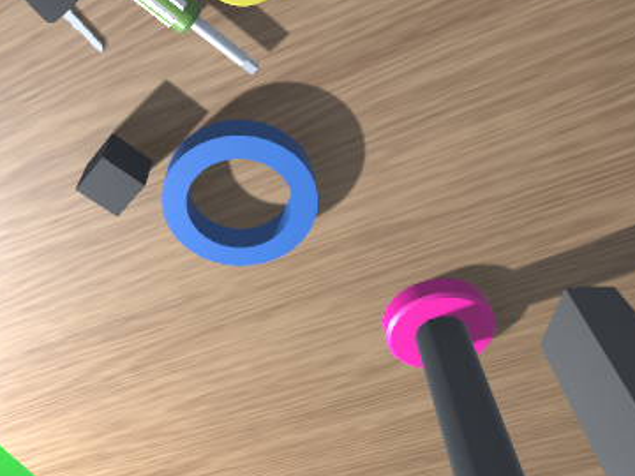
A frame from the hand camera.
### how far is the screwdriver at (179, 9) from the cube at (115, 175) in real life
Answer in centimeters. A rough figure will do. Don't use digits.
twelve centimetres

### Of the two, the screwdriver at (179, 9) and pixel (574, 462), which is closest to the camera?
the screwdriver at (179, 9)

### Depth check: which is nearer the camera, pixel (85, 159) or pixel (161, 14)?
pixel (161, 14)

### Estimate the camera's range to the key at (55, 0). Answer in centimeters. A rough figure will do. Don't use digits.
thirty-five centimetres

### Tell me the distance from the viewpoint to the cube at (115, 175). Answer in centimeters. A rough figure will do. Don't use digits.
thirty-nine centimetres

